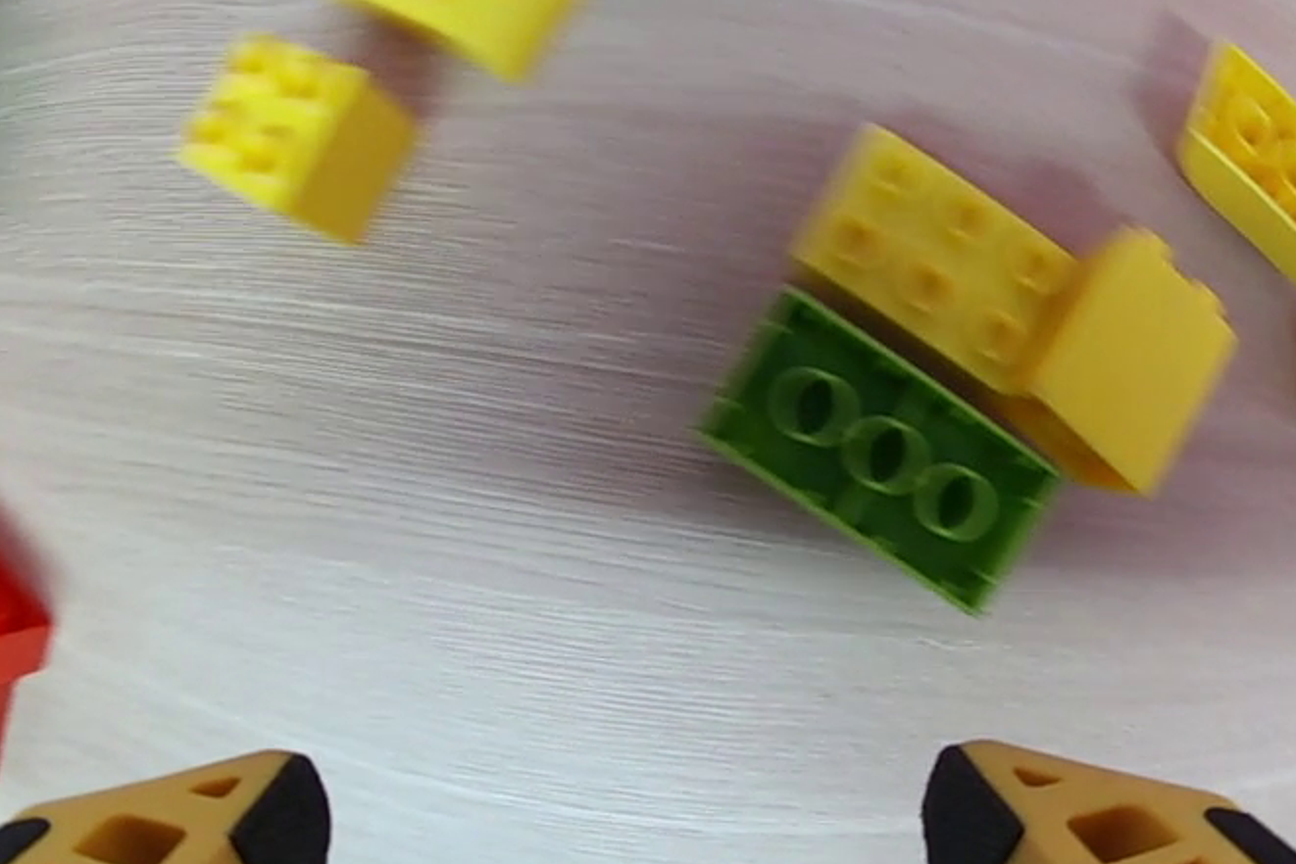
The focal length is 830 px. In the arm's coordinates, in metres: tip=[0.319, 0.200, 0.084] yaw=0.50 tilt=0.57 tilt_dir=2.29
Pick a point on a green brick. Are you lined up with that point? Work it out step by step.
Green brick: at (879, 447)
Going straight down, the gripper lands at: (678, 657)
Offset right in the picture ≈ 0.038 m
Offset up in the picture ≈ 0.043 m
Picture right, in the arm's axes = (cos(yaw), sin(yaw)) = (cos(0.50), sin(0.50)) = (0.878, 0.479)
Picture up, in the arm's axes = (-sin(yaw), cos(yaw)) = (-0.479, 0.878)
Move = offset right × picture right + offset up × picture up = 0.038 × (0.878, 0.479) + 0.043 × (-0.479, 0.878) = (0.013, 0.056) m
New position = tip + move = (0.319, 0.200) + (0.013, 0.056) = (0.332, 0.256) m
Distance to move = √(0.013² + 0.056²) = 0.057 m
Lined up (within 0.02 m)? 0.057 ≥ 0.02, so no
